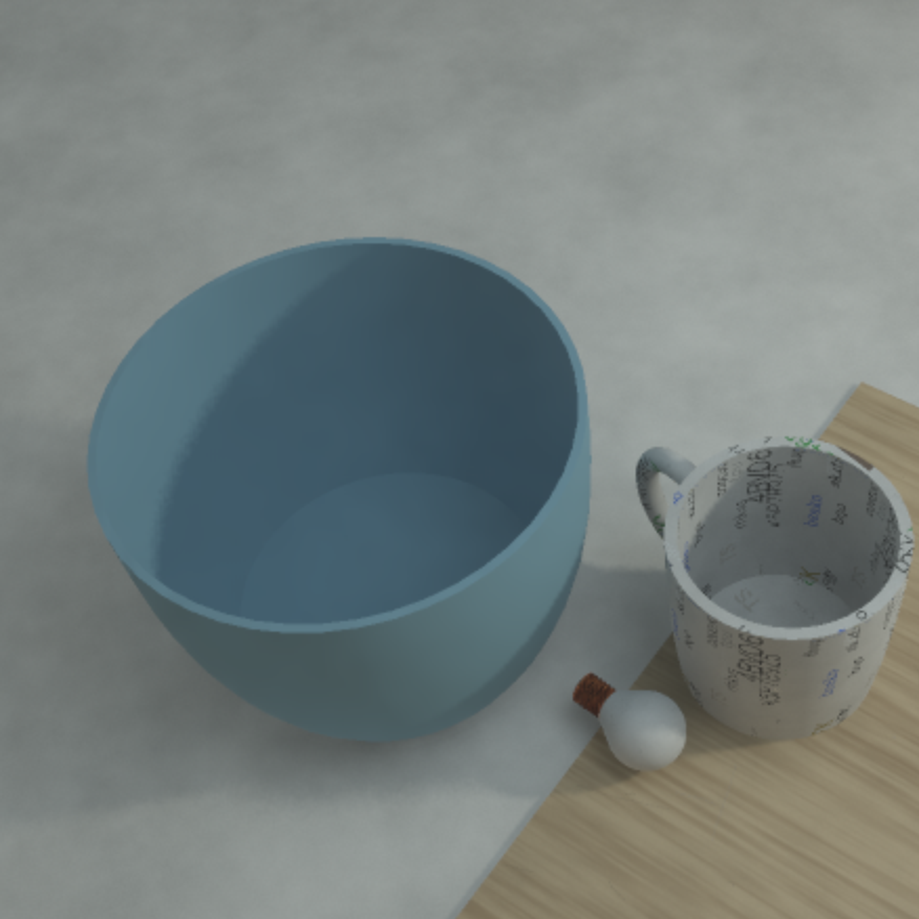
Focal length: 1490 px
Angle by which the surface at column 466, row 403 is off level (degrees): 77
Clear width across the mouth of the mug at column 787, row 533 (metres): 0.080
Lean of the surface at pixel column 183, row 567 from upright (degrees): 14
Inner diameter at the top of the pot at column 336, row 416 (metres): 0.176
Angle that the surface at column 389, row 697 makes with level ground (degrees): 83
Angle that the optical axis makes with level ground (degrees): 52
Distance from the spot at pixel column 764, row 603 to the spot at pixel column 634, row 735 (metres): 0.094
